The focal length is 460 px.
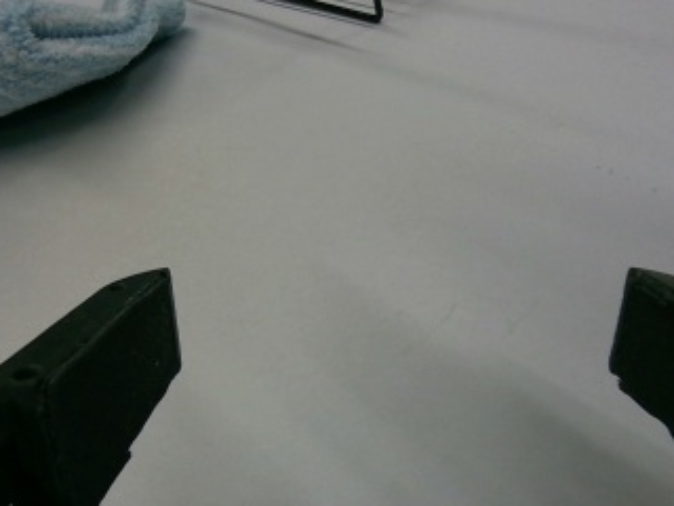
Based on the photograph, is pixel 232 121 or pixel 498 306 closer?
pixel 498 306

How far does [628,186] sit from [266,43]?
0.220m

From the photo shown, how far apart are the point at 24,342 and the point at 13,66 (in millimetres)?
142

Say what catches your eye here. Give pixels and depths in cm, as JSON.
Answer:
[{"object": "towel", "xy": [51, 41], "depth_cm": 24.0}]

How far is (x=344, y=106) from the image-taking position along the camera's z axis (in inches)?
8.91

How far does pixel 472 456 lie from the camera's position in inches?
4.78

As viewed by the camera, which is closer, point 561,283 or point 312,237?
point 561,283

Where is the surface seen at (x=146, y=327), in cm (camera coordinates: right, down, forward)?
(-3.4, 1.3, 8.2)

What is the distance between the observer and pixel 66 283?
19.8cm

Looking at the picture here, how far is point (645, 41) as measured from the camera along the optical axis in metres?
0.203

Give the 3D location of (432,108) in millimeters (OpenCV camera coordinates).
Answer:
(44, -66, 209)

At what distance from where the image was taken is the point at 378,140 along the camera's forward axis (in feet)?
0.675

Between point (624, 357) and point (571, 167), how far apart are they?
0.106 metres

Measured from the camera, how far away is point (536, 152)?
17.9 cm

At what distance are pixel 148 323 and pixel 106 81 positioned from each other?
0.280m

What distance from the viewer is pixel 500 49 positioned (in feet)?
0.736

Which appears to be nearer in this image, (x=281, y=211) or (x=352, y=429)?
(x=352, y=429)

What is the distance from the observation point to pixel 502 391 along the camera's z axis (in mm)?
129
